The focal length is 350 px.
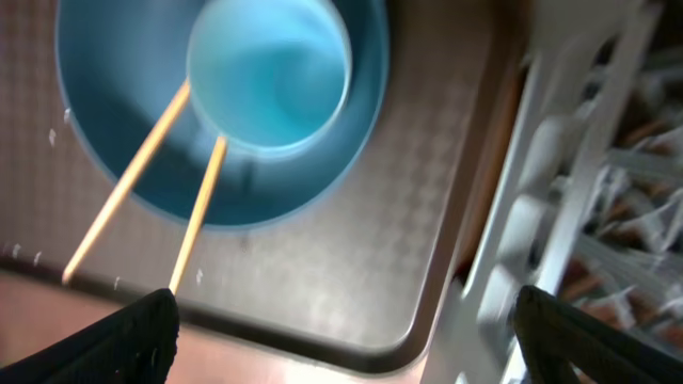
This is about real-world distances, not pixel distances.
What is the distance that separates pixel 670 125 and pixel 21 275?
48.5 centimetres

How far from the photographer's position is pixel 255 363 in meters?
0.293

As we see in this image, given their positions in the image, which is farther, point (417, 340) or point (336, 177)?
point (417, 340)

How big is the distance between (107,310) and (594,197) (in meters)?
0.390

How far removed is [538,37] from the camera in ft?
0.637

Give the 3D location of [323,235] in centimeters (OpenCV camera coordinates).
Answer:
(-1.1, 3.3, 25.9)

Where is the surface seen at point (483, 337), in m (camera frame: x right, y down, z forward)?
(0.078, 0.079, 0.184)

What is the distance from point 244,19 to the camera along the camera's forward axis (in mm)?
175

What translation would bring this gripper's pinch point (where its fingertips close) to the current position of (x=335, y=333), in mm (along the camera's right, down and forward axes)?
(-2, 78, 178)

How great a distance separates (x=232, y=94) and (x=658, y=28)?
247mm

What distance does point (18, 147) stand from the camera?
284 mm

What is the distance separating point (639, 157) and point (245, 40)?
0.722 ft

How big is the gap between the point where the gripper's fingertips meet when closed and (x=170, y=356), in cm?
4.9

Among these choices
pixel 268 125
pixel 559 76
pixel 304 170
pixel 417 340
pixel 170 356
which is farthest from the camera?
pixel 417 340

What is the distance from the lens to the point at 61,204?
11.35 inches

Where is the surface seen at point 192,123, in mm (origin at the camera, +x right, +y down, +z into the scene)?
(-108, -50, 256)

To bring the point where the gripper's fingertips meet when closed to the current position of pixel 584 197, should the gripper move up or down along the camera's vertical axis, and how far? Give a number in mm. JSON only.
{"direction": "up", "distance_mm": 32}

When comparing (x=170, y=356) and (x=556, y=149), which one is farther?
(x=556, y=149)

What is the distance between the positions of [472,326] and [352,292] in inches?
3.63

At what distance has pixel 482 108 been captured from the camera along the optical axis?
0.225m

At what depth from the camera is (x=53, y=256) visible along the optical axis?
300 millimetres

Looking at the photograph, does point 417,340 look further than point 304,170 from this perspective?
Yes

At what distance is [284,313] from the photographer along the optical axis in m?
0.276

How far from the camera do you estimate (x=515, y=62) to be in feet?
0.701

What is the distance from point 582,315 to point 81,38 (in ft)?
0.941

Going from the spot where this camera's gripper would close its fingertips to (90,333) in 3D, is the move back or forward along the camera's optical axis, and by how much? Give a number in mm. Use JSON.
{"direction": "back", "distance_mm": 23}

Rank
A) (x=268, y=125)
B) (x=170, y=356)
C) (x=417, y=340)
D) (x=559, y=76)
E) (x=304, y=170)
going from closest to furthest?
1. (x=170, y=356)
2. (x=559, y=76)
3. (x=268, y=125)
4. (x=304, y=170)
5. (x=417, y=340)
